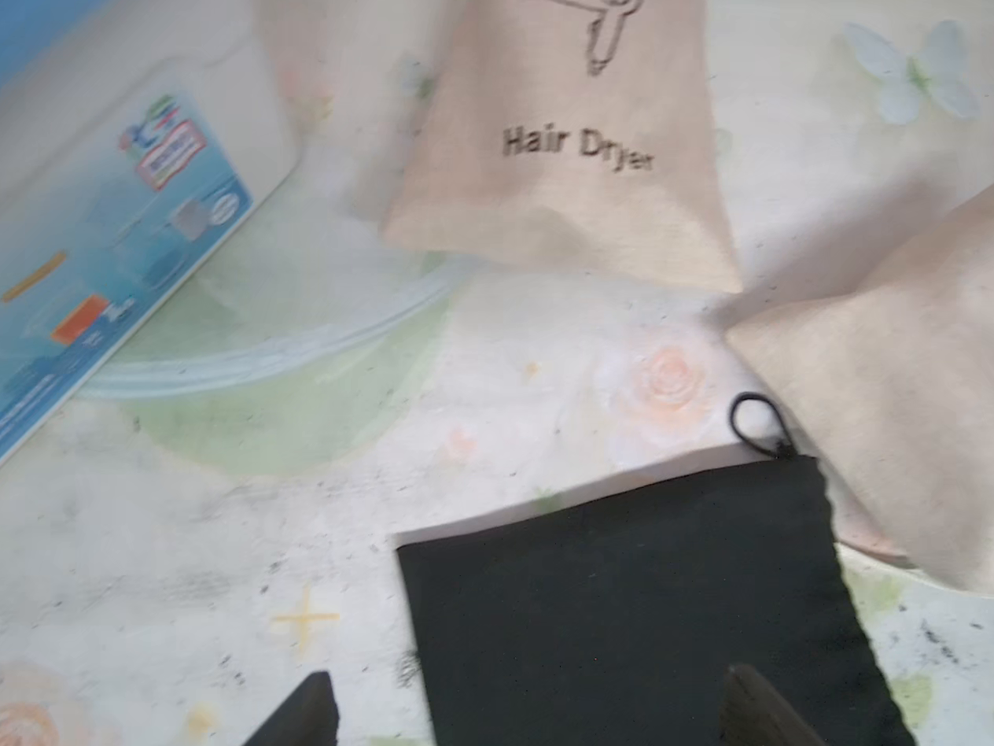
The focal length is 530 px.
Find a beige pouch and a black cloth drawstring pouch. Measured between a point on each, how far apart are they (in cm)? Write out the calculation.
Beige pouch: pixel (939, 380), depth ≈ 27.1 cm
Black cloth drawstring pouch: pixel (587, 616), depth ≈ 29.1 cm
Gap across the image ≈ 21.6 cm
Depth gap = 29.1 − 27.1 = 2.0 cm
Total distance = √(gap across the image² + depth gap²) = √(21.6² + 2.0²) = 21.7 cm
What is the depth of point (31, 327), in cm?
21.5
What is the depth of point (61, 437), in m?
0.27
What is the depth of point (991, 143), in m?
0.41
